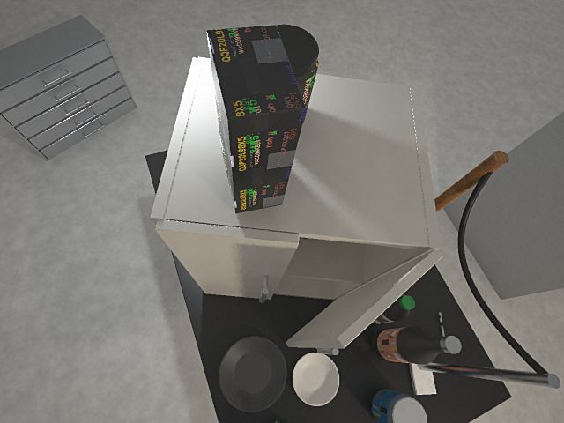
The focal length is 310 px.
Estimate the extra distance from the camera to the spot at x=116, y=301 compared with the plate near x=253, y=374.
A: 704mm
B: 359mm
A
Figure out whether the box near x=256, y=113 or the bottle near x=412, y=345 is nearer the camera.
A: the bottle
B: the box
B
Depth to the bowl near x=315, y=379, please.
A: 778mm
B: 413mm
A
